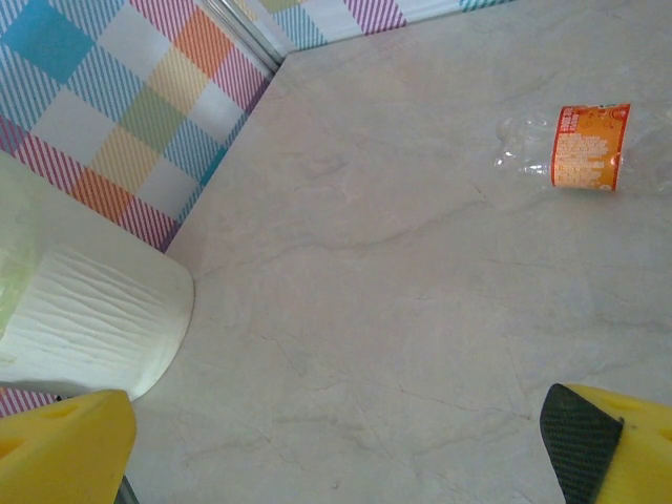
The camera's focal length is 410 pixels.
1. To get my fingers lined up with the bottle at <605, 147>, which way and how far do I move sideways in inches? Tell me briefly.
7.2 inches to the right, approximately.
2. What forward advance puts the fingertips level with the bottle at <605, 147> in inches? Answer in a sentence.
That'd be 8.3 inches.
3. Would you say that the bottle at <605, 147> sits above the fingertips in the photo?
Yes.
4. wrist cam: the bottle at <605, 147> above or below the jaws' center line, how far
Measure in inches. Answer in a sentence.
I'd say 0.6 inches up.
